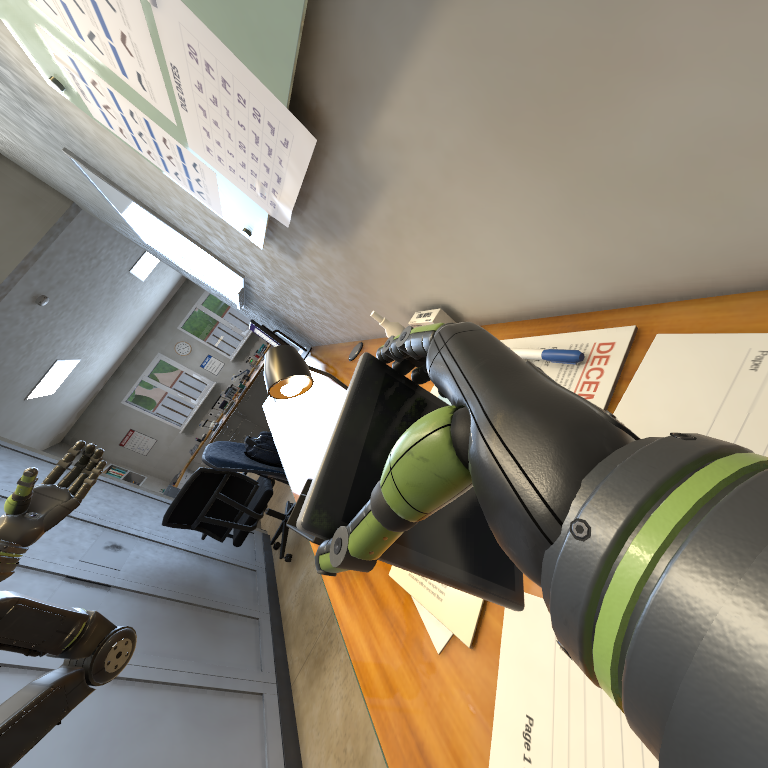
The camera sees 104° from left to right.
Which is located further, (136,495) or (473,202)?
(136,495)

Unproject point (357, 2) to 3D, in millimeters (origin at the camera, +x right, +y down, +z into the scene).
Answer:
(-23, -330, 257)

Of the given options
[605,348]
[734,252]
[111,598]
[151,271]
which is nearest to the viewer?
[734,252]

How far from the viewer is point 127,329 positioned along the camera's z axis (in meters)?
5.110

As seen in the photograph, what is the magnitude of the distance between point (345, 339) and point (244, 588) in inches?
76.22

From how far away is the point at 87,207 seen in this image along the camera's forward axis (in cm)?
202.9

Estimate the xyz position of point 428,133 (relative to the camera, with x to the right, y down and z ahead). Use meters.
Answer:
(0.049, -0.274, 0.326)

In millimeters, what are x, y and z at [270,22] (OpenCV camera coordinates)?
(-107, -341, 280)

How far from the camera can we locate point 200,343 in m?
6.399

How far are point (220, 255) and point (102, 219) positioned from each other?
5.653 ft

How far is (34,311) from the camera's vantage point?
9.400ft

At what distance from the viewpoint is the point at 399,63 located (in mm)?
281

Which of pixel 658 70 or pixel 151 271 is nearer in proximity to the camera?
pixel 658 70

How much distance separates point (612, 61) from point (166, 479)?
8127 millimetres

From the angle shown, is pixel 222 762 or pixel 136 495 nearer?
pixel 222 762

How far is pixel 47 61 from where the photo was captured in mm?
557

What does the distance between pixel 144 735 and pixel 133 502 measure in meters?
1.599

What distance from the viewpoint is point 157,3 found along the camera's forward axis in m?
0.326

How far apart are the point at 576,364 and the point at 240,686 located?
2054mm

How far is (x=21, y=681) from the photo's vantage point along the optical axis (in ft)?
3.456

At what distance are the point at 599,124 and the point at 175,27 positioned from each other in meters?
0.470

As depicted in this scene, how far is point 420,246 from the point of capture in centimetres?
50.5

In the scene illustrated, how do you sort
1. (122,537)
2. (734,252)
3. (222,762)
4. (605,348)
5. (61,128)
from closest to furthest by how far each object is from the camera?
(734,252) → (605,348) → (61,128) → (222,762) → (122,537)
